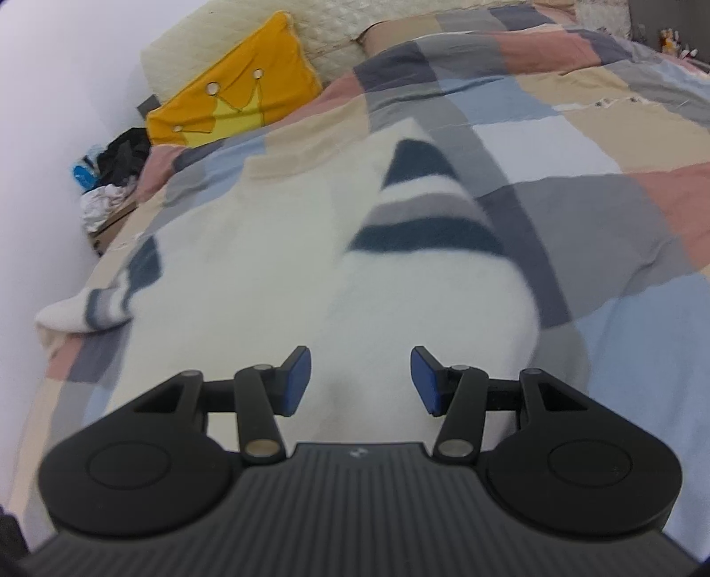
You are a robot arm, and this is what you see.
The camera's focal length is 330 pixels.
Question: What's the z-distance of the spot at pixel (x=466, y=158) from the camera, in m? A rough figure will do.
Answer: Roughly 0.40 m

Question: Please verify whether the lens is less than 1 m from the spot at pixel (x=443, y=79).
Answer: Yep

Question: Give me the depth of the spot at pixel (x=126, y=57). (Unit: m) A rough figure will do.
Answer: Roughly 0.91 m

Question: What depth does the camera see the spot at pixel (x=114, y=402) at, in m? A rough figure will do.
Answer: Roughly 0.32 m

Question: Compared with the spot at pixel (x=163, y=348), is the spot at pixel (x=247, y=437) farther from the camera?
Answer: Nope

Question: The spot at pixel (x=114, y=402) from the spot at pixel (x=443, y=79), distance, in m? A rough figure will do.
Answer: Roughly 0.84 m

